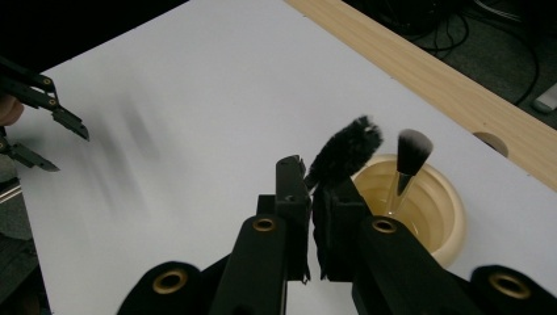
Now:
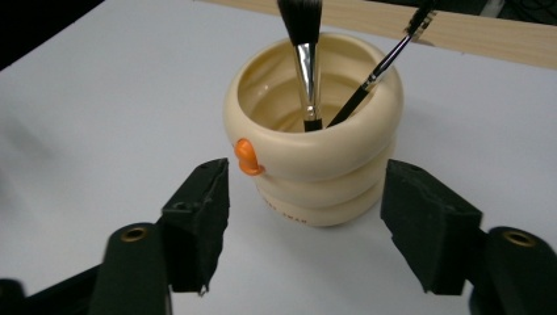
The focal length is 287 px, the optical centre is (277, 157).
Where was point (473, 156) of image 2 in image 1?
hidden
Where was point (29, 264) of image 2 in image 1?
[144, 226]
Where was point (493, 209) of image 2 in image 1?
out of view
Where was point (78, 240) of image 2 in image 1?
[180, 222]
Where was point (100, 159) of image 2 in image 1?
[202, 157]
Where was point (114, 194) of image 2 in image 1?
[211, 194]
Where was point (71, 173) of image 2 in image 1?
[178, 160]
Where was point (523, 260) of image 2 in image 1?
on the gripper
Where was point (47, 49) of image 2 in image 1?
[163, 20]
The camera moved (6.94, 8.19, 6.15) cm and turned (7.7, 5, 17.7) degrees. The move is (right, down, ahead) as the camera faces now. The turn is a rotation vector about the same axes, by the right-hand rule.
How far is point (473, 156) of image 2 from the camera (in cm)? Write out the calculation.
Same point in image 1: hidden, so can't triangulate
Depth ≈ 21.3 cm
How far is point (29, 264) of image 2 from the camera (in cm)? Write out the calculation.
Same point in image 1: (144, 226)
Lens distortion: small
With the camera's turn undone = (144, 226) rotated by (-7.7, -5, -17.7) degrees = (141, 318)
Shift in x = 141 − 29 = 112 px
Pixels from centre = 141 − 277 = -136 px
Depth = (focal length × move right − pixels from centre × move ahead) ÷ shift = (287 × 6.94 − (-136) × 6.15) ÷ 112 = (1991.78 − (-836.4)) ÷ 112 = 2828.18 ÷ 112 = 25.3 cm
